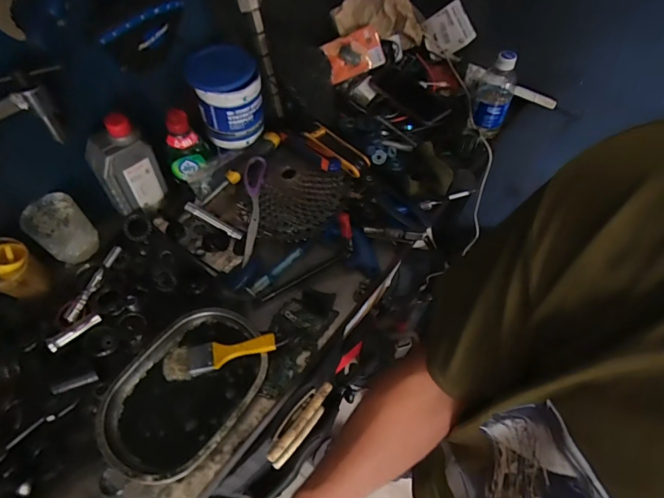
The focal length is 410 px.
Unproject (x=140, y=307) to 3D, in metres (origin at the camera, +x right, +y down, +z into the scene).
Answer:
(-0.280, 0.085, 0.604)

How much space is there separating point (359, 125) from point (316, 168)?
138mm

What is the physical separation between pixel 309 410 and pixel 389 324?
809 millimetres

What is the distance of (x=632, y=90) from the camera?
2.662 ft

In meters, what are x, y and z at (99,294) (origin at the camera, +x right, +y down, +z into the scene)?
(-0.334, 0.066, 0.595)

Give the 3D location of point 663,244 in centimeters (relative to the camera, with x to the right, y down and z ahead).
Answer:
(14.1, -0.2, 17.6)

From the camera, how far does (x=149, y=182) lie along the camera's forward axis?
63.8 centimetres

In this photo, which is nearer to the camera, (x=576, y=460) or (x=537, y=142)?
(x=576, y=460)

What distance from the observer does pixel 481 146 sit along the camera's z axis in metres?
0.79

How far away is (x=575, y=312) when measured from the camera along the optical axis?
0.21 meters

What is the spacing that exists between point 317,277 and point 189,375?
230 mm

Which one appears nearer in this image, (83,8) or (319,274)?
(83,8)

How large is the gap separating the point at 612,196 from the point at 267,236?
1.744 ft

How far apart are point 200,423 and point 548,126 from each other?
88.3 cm

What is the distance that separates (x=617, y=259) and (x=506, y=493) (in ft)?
0.68

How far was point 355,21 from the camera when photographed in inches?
33.27

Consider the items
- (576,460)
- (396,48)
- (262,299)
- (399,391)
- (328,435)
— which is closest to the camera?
(576,460)

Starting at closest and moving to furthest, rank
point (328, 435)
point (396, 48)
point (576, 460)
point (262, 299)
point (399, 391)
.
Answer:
point (576, 460) → point (399, 391) → point (262, 299) → point (396, 48) → point (328, 435)

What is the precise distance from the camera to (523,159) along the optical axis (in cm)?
99.6

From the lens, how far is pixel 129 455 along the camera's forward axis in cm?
50.0

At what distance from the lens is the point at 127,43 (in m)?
0.53

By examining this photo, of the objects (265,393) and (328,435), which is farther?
(328,435)

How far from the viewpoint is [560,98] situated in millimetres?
831
